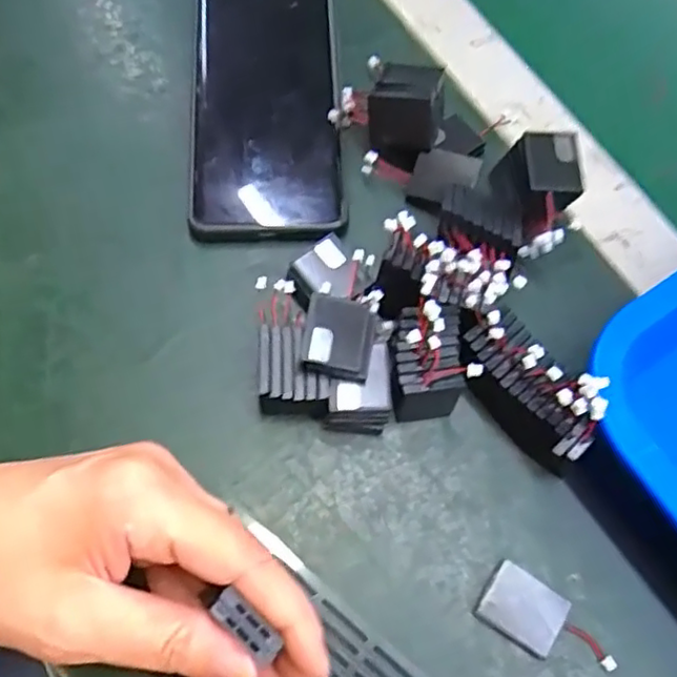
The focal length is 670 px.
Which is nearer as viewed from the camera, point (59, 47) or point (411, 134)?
point (411, 134)

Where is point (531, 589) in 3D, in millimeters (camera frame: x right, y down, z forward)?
(76, 99, 266)

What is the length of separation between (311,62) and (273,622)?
0.272 metres

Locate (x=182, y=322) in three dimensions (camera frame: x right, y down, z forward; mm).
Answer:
(-73, -8, 313)

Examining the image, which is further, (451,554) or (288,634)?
(451,554)

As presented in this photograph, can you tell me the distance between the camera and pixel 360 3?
0.369 meters

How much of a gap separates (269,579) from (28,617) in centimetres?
7.0

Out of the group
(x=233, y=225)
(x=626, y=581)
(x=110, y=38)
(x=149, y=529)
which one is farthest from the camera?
(x=110, y=38)

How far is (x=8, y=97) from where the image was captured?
35.2cm

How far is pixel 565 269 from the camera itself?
1.087 ft

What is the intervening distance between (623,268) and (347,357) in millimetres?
155

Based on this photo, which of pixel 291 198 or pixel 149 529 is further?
pixel 291 198

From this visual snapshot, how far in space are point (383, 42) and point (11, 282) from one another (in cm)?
22.4

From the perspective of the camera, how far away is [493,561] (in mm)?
276

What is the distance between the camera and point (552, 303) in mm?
331

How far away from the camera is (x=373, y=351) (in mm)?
282

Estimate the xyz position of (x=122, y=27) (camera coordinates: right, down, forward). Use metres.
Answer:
(-0.117, -0.168, 0.362)

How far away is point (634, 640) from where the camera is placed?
26.3 centimetres

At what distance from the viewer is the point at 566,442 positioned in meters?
0.264

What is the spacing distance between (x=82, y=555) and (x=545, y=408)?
175mm

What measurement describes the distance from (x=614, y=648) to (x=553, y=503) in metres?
0.058

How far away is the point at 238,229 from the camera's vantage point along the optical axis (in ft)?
1.045

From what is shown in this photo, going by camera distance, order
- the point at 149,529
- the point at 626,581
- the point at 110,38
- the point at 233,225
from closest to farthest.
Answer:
the point at 149,529 < the point at 626,581 < the point at 233,225 < the point at 110,38
